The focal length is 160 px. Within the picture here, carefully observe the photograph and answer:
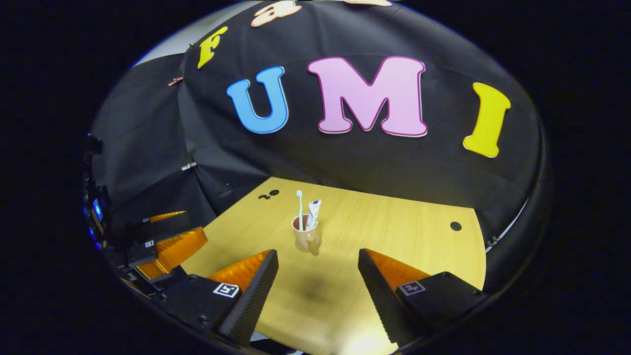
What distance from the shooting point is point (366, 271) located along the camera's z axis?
10.9cm

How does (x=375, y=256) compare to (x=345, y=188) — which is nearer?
(x=375, y=256)

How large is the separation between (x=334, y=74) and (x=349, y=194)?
0.587 metres

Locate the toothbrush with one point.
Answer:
(299, 207)

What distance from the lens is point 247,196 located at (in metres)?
0.836

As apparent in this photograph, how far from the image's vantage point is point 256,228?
60.4 cm

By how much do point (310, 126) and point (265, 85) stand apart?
263 millimetres

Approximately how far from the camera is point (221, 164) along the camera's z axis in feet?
2.944

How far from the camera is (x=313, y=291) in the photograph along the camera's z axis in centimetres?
34.4

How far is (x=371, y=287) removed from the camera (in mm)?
91

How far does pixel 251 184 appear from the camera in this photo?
3.345ft

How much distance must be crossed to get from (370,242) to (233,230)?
559mm

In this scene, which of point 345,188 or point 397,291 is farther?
point 345,188

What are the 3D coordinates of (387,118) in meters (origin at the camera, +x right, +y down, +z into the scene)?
(0.225, -0.227, 0.431)

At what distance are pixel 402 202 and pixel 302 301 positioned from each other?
598mm

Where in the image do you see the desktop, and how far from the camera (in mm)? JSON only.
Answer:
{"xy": [404, 246], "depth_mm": 433}

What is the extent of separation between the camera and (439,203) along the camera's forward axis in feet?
1.817

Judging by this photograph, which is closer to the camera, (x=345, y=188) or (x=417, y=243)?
(x=417, y=243)

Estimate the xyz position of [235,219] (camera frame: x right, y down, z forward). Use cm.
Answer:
(-38.3, 20.0, 66.6)
